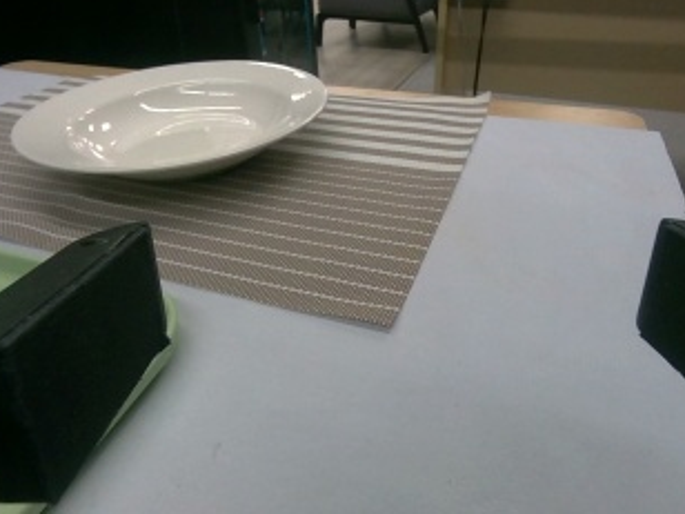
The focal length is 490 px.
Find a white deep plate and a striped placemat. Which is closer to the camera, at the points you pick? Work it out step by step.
White deep plate: pixel (172, 121), depth: about 39.2 cm
Striped placemat: pixel (299, 230), depth: about 27.3 cm
Depths: 27.3 < 39.2
Closer to the camera: striped placemat
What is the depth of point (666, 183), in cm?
30.5
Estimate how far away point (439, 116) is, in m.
0.41
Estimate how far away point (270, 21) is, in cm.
183.0
